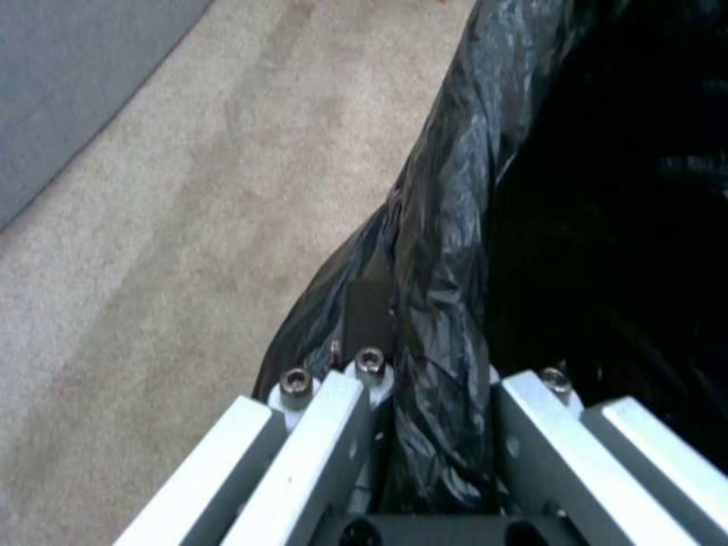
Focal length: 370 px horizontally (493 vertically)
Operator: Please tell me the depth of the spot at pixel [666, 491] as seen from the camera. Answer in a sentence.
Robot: The range from the camera to the spot at pixel [666, 491] is 0.065 meters.
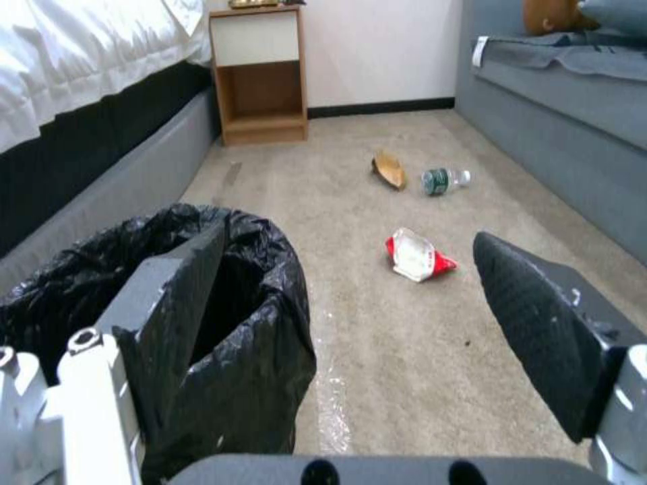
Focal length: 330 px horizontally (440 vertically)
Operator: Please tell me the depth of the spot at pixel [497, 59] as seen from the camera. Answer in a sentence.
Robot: The range from the camera to the spot at pixel [497, 59] is 1.290 meters.
